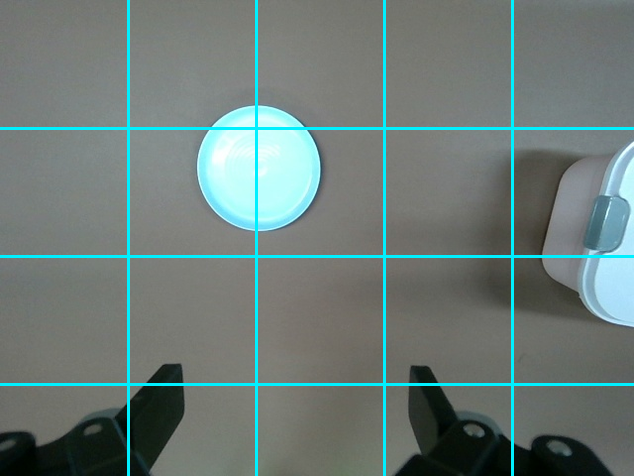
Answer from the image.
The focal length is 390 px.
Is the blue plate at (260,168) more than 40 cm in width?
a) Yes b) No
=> b
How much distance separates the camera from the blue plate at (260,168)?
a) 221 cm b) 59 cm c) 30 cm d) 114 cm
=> b
